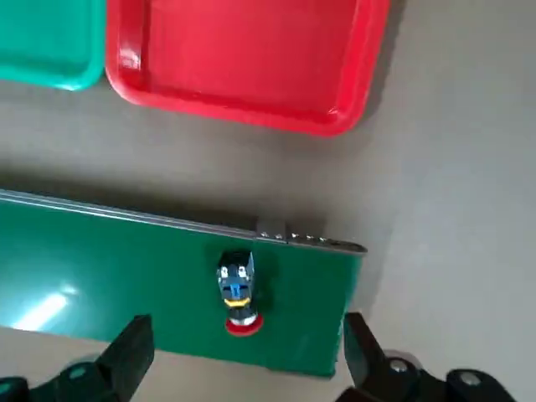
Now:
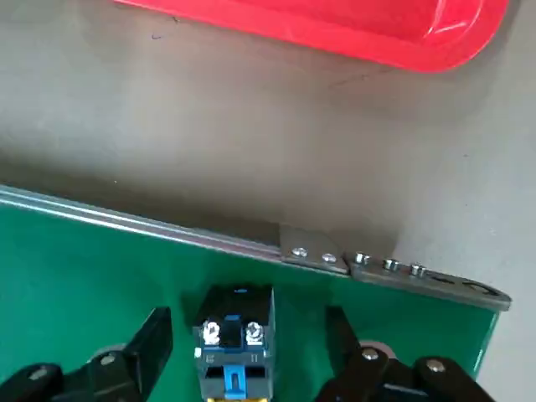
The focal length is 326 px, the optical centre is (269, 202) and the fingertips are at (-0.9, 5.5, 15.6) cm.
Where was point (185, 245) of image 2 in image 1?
[209, 234]
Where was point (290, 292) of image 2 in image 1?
[260, 254]
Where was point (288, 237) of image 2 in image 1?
[261, 225]
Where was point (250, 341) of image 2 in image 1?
[240, 274]
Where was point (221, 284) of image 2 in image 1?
[227, 251]
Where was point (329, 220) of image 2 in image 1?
[287, 212]
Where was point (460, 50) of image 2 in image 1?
[342, 128]
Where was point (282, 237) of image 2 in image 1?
[258, 225]
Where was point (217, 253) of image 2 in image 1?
[224, 236]
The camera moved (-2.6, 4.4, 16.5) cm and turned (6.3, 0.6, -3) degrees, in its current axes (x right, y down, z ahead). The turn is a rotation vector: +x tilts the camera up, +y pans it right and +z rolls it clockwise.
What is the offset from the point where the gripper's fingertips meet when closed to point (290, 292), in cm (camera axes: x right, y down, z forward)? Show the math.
Match in image 1: (260, 254)
Lens distortion: small
With the camera's turn undone = (260, 254) rotated by (-6.3, -0.6, 3) degrees = (253, 291)
Parallax in x = 253 - 290 = -37 px
Pixels from centre = 253 - 269 = -16 px
Depth = (focal length * move right - pixels from centre * move ahead) / parallax = (326 * (-2.6) - (-16) * 16.5) / (-37) = (-847.6 - (-264)) / (-37) = -583.6 / (-37) = 15.8 cm
Right of the camera = (x - centre x) * depth / focal length = (290 - 269) * 15.8 / 326 = 1.0 cm
Down from the camera = (y - centre y) * depth / focal length = (292 - 202) * 15.8 / 326 = 4.4 cm
From the fingertips = (right, down, depth) - fingertips = (1.0, 4.4, 15.8) - (-0.9, 5.5, 15.6) = (1.9, -1.1, 0.2) cm
Would the fingertips close on that exact spot? maybe
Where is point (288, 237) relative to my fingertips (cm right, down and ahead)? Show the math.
Match in image 1: (261, 225)
Lens distortion: small
With the camera's turn undone = (261, 225) rotated by (-6.3, -0.6, 3) degrees = (255, 261)
Parallax in x = 255 - 288 = -33 px
Pixels from centre = 255 - 269 = -14 px
Depth = (focal length * move right - pixels from centre * move ahead) / parallax = (326 * (-2.6) - (-14) * 16.5) / (-33) = (-847.6 - (-231)) / (-33) = -616.6 / (-33) = 18.7 cm
Right of the camera = (x - centre x) * depth / focal length = (288 - 269) * 18.7 / 326 = 1.1 cm
Down from the camera = (y - centre y) * depth / focal length = (237 - 202) * 18.7 / 326 = 2.0 cm
From the fingertips = (right, down, depth) - fingertips = (1.1, 2.0, 18.7) - (-0.9, 5.5, 15.6) = (2.0, -3.5, 3.1) cm
Would the fingertips close on that exact spot? no
